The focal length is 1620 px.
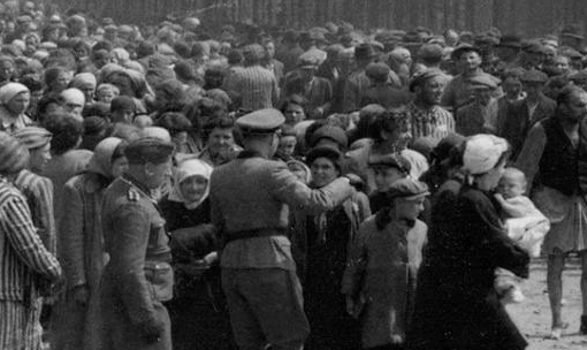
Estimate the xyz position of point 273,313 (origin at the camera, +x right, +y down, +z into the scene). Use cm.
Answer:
(-10, 70, 817)

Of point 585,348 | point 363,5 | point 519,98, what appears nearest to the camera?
point 585,348

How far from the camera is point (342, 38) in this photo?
21.0 m

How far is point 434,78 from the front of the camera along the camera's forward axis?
11180 millimetres

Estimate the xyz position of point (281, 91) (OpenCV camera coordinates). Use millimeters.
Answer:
(-131, -905, 17532)

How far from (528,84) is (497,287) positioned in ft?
15.7

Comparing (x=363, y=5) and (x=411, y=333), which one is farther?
(x=363, y=5)

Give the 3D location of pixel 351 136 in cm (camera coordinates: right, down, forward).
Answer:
(36, -24, 1010)

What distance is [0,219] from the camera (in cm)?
786

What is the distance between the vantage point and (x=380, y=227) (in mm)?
8525

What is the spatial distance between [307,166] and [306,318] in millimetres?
980

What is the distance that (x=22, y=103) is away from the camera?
11.2 metres

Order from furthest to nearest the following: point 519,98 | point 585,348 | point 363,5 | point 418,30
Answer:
point 363,5 → point 418,30 → point 519,98 → point 585,348

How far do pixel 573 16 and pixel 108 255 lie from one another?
68.7 ft

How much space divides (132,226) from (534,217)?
204 cm

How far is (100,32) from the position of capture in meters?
24.3

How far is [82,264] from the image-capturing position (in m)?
9.04

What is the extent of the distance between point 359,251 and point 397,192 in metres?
0.39

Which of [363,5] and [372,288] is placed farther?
[363,5]

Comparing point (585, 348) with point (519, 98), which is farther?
point (519, 98)

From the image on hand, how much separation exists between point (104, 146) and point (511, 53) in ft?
21.6

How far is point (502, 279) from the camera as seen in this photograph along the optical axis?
7810 mm

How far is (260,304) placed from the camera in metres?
8.17
